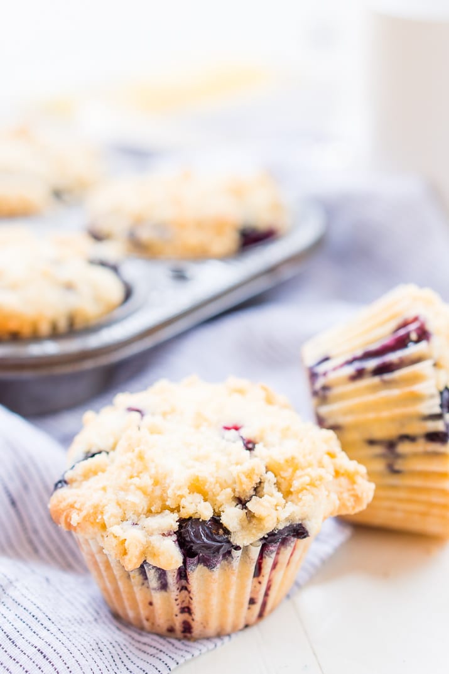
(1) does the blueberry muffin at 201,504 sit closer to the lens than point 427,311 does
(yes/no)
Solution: yes
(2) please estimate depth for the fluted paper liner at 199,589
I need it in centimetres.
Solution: about 31.4 centimetres
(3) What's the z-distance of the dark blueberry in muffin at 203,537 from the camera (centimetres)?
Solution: about 30.4 centimetres
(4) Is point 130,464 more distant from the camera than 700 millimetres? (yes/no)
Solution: no
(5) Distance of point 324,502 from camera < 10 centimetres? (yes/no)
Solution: no
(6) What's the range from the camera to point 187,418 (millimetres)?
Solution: about 335 millimetres
